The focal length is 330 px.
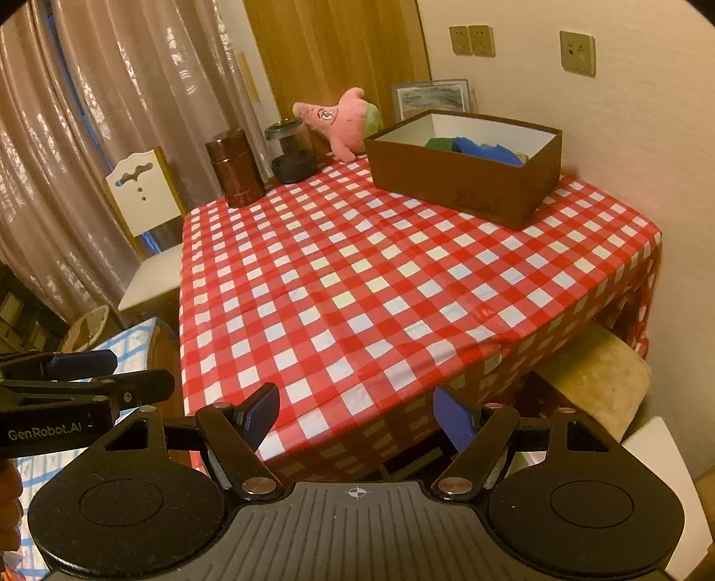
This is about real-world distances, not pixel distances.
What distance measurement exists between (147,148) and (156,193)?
10.78 inches

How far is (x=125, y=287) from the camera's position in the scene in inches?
66.39

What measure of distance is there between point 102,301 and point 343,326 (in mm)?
1964

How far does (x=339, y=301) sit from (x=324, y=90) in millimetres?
690

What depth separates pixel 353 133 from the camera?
0.79m

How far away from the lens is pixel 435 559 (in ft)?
0.13

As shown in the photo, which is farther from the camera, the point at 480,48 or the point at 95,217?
the point at 95,217

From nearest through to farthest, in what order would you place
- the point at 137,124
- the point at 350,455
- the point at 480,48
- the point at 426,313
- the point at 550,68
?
the point at 350,455 → the point at 426,313 → the point at 550,68 → the point at 480,48 → the point at 137,124

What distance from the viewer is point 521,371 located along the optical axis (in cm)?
46.3

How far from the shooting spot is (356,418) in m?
0.34

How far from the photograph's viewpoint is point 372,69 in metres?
0.80

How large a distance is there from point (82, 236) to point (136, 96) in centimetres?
82.8

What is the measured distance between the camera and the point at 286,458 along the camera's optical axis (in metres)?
0.33

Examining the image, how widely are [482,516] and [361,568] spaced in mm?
24

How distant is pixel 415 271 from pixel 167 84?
1.60m

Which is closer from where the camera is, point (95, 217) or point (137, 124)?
point (137, 124)

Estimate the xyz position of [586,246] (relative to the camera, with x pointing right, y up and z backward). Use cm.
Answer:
(36.9, 10.1, -43.8)

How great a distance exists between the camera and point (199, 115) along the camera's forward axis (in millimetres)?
1326

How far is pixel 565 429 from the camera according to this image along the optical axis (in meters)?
0.07

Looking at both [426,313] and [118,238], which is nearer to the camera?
[426,313]

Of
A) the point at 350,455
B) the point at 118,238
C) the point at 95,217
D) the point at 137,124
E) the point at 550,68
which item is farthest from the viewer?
the point at 118,238

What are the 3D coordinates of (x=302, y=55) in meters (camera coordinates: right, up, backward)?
(-0.145, 0.691, -0.708)

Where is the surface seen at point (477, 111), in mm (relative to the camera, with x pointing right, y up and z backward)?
(346, 563, -788)
